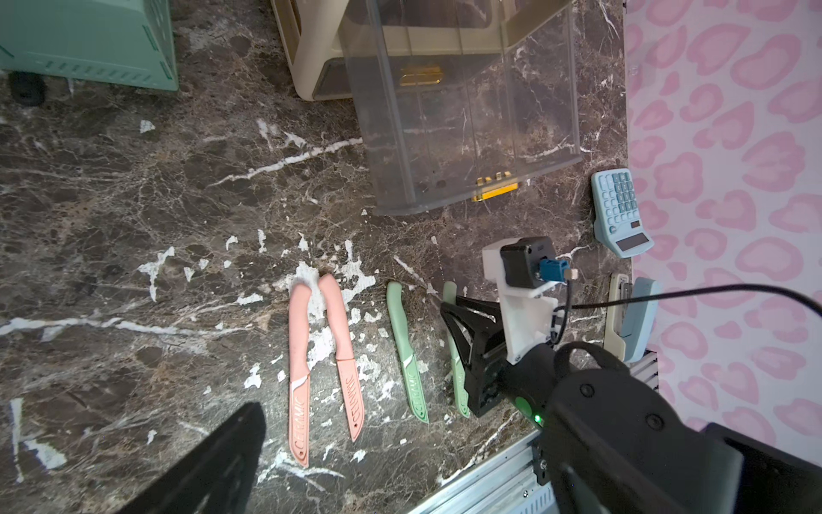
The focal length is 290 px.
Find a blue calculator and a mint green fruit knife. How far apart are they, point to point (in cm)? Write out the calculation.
Blue calculator: at (620, 232), depth ~ 51.2 cm
Mint green fruit knife: at (395, 288), depth ~ 32.2 cm
Difference in the image plane ~ 40.5 cm
Depth difference = 51.2 - 32.2 = 19.0 cm
Distance = sqrt(difference in the image plane**2 + depth difference**2) = sqrt(40.5**2 + 19.0**2) = 44.7 cm
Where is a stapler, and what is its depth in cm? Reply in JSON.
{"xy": [629, 320], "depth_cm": 51.9}
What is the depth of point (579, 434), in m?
0.077
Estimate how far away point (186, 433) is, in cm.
24.4
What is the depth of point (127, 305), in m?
0.224
